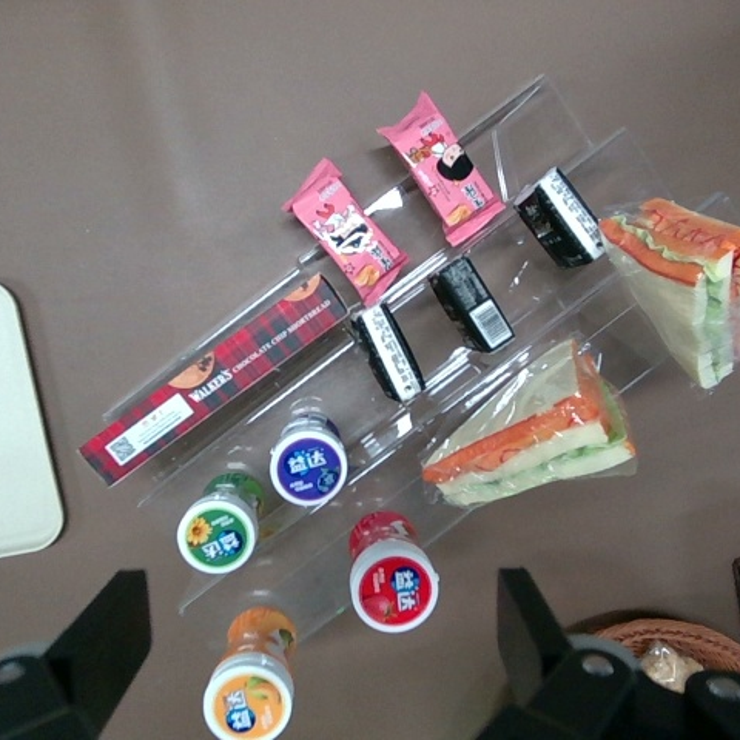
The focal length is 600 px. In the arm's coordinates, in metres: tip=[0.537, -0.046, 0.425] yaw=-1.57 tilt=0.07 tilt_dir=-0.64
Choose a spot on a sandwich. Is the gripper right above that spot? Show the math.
Sandwich: pixel (692, 269)
Spot straight below the gripper: (341, 395)
Error right in the picture ≈ 0.211 m
Error up in the picture ≈ 0.096 m
Picture right, in the arm's axes = (cos(yaw), sin(yaw)) = (cos(-1.57), sin(-1.57)) = (0.001, -1.000)
Picture up, in the arm's axes = (-sin(yaw), cos(yaw)) = (1.000, 0.001)
Move = error right · picture right + error up · picture up = 0.211 · (0.001, -1.000) + 0.096 · (1.000, 0.001) = (0.096, -0.211) m
Goal = tip + move = (0.537, -0.046) + (0.096, -0.211) = (0.633, -0.257) m
Distance to move = √(0.096² + (-0.211)²) = 0.232 m
Lined up (within 0.02 m)? 0.232 ≥ 0.02, so no
